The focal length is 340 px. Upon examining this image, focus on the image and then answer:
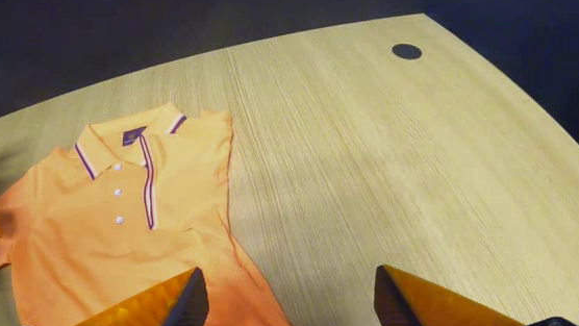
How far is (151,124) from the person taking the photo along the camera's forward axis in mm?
439

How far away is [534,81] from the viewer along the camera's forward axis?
55.9cm

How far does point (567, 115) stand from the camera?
1.782 ft

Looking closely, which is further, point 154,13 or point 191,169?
point 154,13

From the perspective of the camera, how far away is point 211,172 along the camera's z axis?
0.371m

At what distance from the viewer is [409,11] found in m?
0.599

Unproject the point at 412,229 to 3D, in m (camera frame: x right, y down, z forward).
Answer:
(0.123, 0.077, 0.314)

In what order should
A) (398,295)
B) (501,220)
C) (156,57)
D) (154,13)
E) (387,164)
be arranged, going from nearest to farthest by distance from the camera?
(398,295), (501,220), (387,164), (154,13), (156,57)

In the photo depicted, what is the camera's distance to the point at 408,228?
0.315m

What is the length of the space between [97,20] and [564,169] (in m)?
0.750

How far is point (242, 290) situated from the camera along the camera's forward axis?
0.282 m

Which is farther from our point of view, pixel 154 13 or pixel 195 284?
pixel 154 13

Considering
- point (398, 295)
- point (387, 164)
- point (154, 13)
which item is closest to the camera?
point (398, 295)

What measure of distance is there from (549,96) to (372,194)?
55.6cm

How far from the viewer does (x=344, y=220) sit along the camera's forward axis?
331 millimetres

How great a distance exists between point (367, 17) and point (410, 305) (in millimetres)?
635

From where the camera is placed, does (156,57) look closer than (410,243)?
No

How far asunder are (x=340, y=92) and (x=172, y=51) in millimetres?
327

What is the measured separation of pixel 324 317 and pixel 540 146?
1.178ft

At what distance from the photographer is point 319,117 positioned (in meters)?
0.438

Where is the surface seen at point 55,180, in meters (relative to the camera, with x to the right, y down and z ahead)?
(-0.315, 0.035, 0.372)

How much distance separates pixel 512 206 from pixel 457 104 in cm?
19.0

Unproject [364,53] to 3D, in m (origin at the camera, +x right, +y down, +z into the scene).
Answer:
(0.131, -0.209, 0.532)
